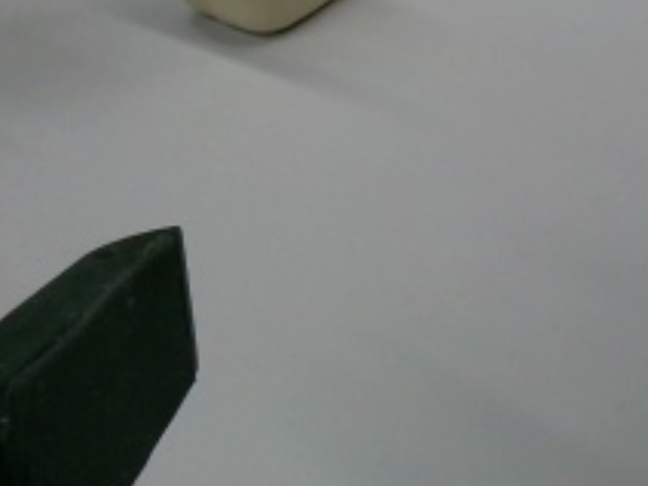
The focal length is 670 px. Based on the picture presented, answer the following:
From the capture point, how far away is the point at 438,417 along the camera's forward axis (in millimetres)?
192

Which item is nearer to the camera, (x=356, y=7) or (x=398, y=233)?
(x=398, y=233)

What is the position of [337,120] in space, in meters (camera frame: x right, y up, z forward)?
(0.007, 0.055, 0.297)

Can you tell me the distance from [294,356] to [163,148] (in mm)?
132

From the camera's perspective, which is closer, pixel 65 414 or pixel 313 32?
pixel 65 414

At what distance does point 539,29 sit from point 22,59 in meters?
0.275

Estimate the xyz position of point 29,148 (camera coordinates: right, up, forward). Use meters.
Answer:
(-0.130, 0.043, 0.321)

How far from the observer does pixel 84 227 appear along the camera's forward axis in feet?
0.910

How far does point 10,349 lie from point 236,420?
139 millimetres

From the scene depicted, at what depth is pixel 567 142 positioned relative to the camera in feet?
0.857

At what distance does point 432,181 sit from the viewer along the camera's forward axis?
26.0 centimetres

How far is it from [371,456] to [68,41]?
30.5 cm

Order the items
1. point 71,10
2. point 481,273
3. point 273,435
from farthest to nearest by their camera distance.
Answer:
point 71,10, point 481,273, point 273,435

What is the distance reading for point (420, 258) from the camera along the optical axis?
234 mm

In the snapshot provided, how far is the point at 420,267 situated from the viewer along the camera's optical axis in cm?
23.1

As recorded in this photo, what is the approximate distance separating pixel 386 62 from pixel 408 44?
0.019 m

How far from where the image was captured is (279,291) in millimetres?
236

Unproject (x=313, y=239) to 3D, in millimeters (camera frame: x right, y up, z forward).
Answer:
(-3, 1, 250)

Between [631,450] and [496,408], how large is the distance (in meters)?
0.039

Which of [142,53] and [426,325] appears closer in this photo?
[426,325]

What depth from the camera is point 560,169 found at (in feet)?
0.823

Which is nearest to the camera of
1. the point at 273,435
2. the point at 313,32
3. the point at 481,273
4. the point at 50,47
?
the point at 273,435

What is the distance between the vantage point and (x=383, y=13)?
35.6 centimetres
